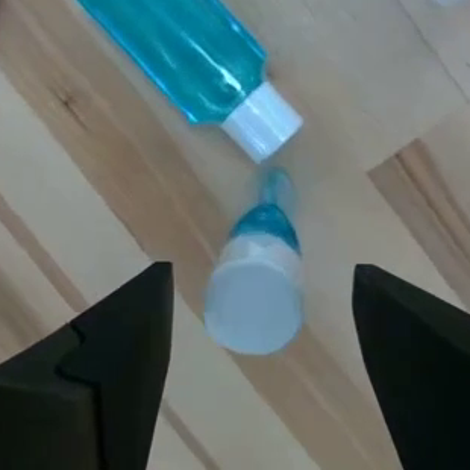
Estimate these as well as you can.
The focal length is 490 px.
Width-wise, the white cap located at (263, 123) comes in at 0.9 in.
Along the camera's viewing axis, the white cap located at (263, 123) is 6.6 in out.
